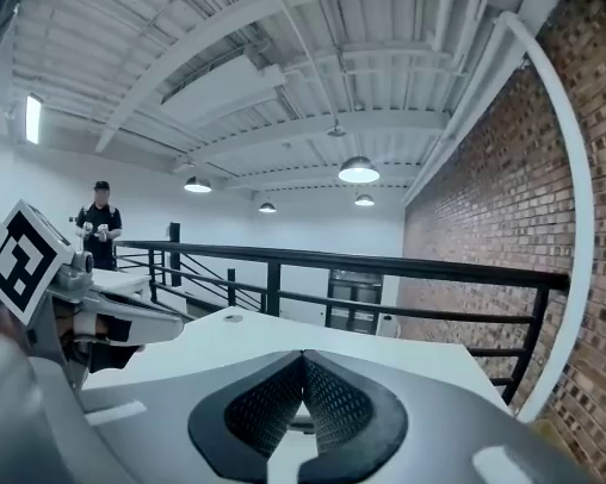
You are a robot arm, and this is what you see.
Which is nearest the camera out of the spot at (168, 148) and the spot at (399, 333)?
the spot at (168, 148)
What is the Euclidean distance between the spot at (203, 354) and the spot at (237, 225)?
5.84 metres
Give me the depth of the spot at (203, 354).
0.32 metres
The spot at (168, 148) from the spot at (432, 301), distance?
5.72 metres
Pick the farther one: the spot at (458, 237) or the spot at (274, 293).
the spot at (458, 237)
